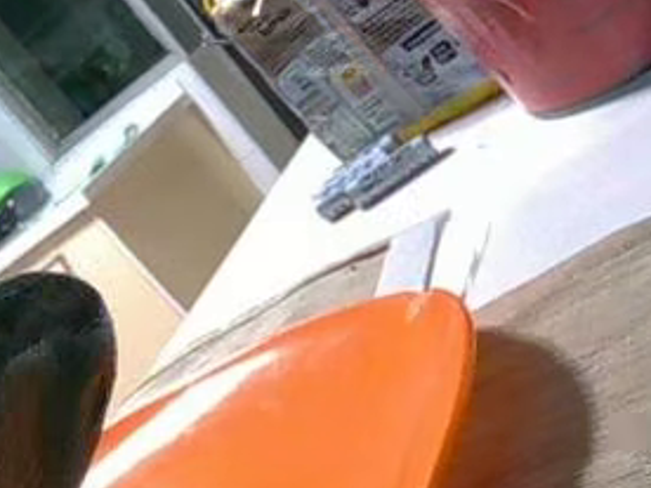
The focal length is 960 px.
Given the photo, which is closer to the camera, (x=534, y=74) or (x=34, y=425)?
(x=34, y=425)

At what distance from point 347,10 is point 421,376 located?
0.865ft

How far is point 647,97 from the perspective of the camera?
31.9cm

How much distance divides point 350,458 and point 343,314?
0.229 ft

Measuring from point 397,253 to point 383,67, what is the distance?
14.0cm

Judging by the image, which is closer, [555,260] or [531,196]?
[555,260]

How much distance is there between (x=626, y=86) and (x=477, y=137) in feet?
0.29

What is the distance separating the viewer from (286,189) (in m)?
0.60

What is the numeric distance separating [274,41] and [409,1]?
84mm

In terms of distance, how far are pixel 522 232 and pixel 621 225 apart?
0.165 ft

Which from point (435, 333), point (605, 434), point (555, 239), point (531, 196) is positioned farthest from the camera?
point (531, 196)

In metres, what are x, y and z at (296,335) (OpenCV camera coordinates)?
(-0.009, 0.030, 0.306)

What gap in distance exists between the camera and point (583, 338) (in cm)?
21.7

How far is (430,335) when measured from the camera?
24.4 cm

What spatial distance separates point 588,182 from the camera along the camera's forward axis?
29.6cm

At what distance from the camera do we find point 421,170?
43.3cm

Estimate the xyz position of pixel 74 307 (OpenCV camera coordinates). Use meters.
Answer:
(-0.024, 0.006, 0.091)

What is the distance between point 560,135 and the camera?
35.1 cm

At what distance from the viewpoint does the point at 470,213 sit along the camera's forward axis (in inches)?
13.73

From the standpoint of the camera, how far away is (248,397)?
30.5 cm

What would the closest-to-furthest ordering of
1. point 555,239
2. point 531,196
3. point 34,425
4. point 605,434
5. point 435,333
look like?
point 34,425
point 605,434
point 435,333
point 555,239
point 531,196

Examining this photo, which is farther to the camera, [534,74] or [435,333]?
[534,74]

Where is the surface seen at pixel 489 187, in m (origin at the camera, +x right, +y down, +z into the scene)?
(0.062, -0.022, 0.358)
